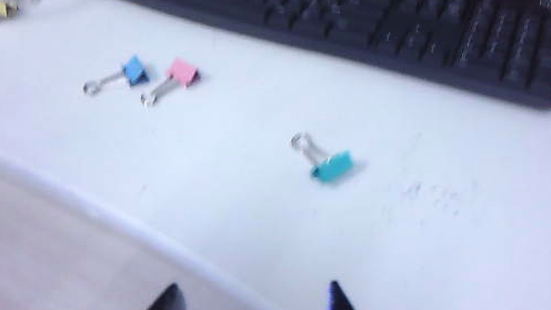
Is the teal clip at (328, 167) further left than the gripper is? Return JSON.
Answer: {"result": false}
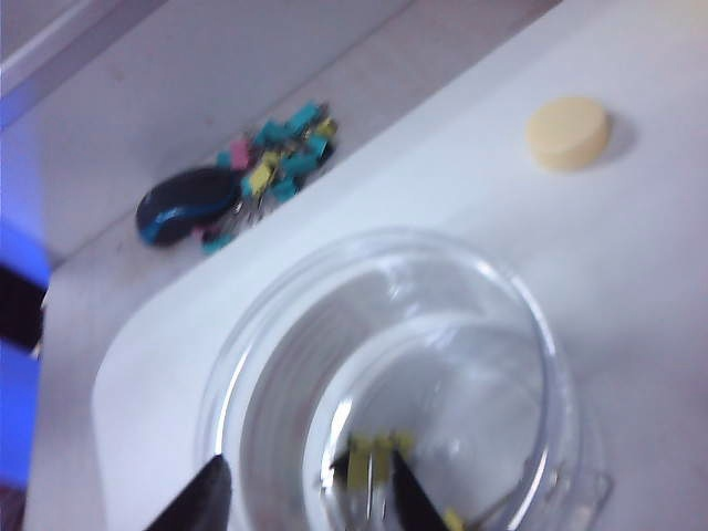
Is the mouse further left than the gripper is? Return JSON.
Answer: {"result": true}
